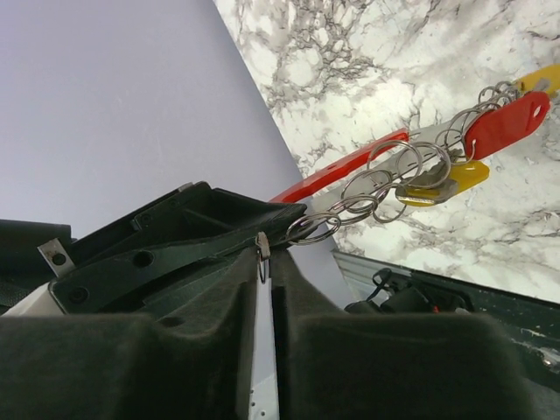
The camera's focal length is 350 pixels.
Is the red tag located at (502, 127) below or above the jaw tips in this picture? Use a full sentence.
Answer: The red tag located at (502, 127) appears above the jaw tips in the picture.
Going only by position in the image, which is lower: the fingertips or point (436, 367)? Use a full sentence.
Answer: Point (436, 367) is lower in the image.
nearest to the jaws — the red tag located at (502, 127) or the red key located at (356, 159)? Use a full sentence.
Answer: Measured against the red tag located at (502, 127) and the red key located at (356, 159), the gripper tips sit closer to the red key.
